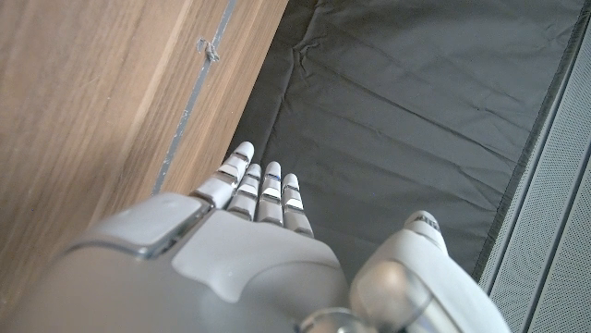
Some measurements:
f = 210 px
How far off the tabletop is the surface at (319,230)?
30.7 centimeters

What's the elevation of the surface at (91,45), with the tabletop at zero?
0.0 centimeters

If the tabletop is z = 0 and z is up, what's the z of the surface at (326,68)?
15.7 centimeters

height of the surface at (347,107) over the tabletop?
24.9 centimeters

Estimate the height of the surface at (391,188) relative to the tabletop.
45.7 centimeters

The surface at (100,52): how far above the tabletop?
0.0 centimeters

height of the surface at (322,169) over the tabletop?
24.8 centimeters

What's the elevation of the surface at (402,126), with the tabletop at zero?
41.8 centimeters

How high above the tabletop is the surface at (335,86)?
19.8 centimeters

